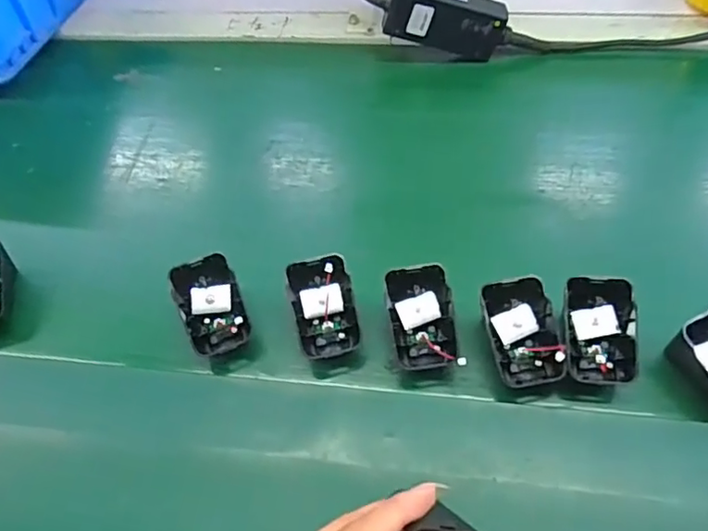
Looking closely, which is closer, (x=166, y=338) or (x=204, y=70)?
(x=166, y=338)

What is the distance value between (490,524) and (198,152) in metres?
0.405

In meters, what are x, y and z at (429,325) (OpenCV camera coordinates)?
(0.052, 0.041, 0.399)

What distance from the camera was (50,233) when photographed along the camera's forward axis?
509 millimetres

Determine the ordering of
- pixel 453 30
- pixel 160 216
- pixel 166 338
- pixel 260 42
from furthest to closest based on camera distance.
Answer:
1. pixel 260 42
2. pixel 453 30
3. pixel 160 216
4. pixel 166 338

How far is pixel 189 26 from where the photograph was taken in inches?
27.27

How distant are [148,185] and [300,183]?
13.9cm

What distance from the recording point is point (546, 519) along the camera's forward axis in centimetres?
32.9

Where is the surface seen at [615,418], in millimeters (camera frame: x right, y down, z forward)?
(161, 94, 356)

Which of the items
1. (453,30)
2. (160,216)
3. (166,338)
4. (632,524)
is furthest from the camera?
(453,30)

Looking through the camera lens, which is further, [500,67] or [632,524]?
[500,67]

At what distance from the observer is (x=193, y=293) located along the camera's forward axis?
0.418m

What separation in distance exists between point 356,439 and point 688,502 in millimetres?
191

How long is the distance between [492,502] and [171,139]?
17.14 inches

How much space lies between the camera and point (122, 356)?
447mm

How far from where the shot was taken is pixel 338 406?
376mm

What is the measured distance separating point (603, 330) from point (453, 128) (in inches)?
11.62

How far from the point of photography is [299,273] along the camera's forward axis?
40.8cm

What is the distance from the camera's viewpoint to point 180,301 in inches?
16.19

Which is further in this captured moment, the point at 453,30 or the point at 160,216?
the point at 453,30

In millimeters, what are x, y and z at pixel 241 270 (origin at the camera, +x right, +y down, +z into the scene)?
(-102, 5, 523)

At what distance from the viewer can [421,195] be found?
0.582 metres

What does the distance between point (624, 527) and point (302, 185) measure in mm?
382
